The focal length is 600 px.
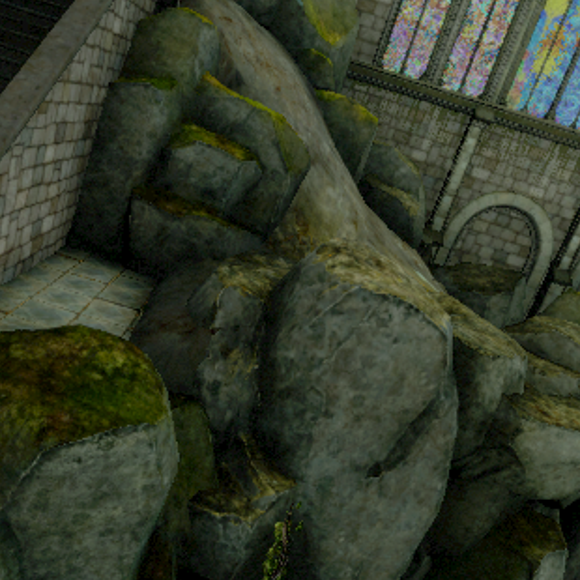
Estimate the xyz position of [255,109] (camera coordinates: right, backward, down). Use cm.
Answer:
(-80, -1310, -390)

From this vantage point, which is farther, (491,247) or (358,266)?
(491,247)

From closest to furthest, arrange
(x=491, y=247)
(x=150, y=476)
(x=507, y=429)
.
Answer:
(x=150, y=476) → (x=507, y=429) → (x=491, y=247)

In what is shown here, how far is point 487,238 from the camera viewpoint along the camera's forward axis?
75.9 ft

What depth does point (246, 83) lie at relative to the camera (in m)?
14.3

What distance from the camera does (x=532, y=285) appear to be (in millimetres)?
23293

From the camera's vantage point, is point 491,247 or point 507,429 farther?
point 491,247

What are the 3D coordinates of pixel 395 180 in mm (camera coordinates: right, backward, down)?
(3450, -20527, -3633)

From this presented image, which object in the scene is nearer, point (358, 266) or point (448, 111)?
point (358, 266)

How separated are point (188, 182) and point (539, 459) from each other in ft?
26.6

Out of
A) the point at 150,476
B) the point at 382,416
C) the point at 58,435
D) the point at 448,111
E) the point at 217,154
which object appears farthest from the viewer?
the point at 448,111

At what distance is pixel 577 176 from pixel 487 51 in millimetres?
37443

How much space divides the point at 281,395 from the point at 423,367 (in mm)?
1980

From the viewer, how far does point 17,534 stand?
5515 millimetres

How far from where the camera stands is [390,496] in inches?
341

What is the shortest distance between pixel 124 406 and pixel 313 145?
10.3 metres

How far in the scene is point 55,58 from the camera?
29.6ft

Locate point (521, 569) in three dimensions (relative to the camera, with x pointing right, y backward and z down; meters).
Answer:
(3.59, -9.63, 4.41)

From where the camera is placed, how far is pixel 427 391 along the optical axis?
27.8 ft

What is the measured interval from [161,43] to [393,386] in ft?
28.7

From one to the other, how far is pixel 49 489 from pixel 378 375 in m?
4.43

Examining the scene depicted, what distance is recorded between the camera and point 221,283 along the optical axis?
29.6ft

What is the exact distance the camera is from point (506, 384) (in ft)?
31.2
